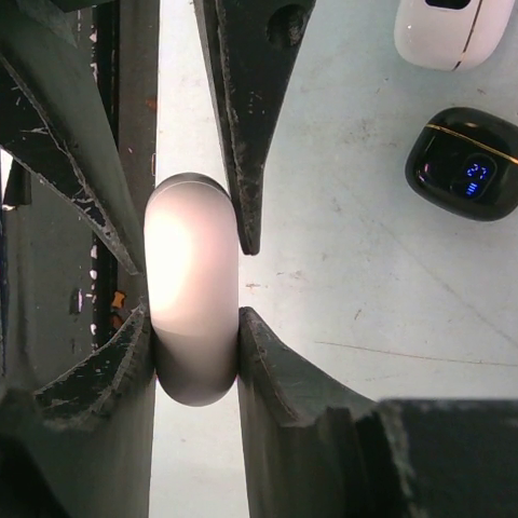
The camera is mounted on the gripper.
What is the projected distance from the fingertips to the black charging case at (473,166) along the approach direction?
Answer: About 8.1 cm along the axis.
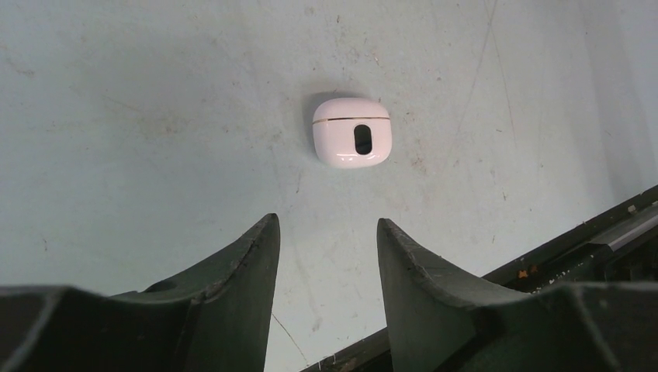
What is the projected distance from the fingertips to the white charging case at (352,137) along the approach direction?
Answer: About 7.2 cm along the axis.
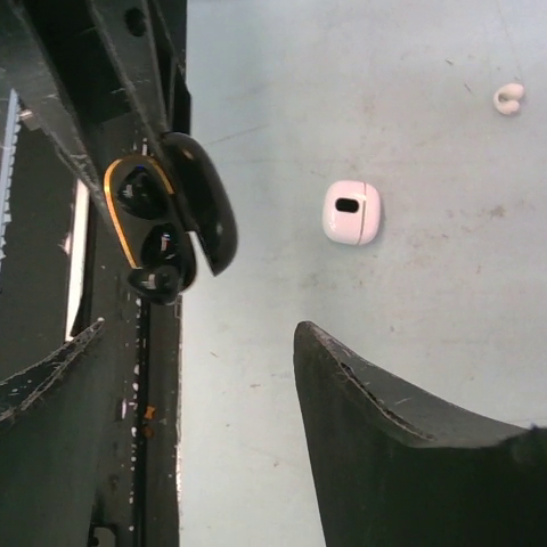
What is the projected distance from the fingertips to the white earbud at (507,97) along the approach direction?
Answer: About 31.9 cm along the axis.
